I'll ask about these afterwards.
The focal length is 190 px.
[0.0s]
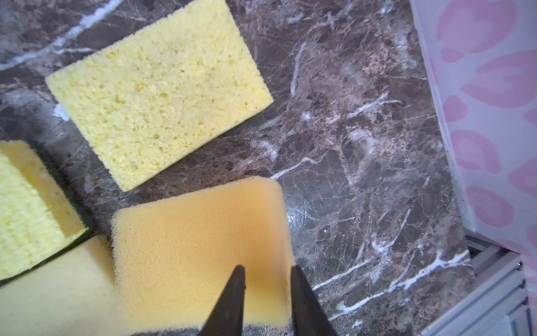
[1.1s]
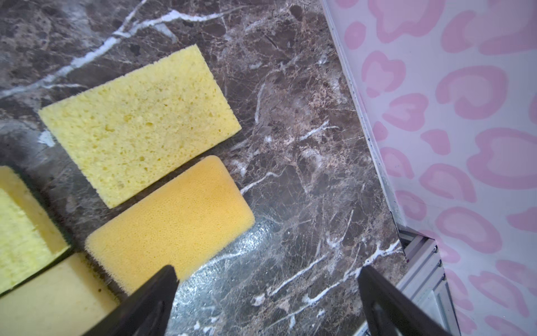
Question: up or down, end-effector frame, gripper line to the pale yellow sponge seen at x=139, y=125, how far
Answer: Target offset 50 millimeters up.

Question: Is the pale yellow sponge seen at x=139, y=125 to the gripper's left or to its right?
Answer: Left, no doubt.

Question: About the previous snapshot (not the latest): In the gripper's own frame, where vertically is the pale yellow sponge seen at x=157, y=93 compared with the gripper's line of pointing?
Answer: Just 74 millimeters up.

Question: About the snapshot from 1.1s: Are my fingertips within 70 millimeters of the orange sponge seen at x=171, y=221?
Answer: No.

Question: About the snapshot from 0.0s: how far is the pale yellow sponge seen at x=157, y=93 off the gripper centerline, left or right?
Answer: Roughly 75 millimeters to the left.

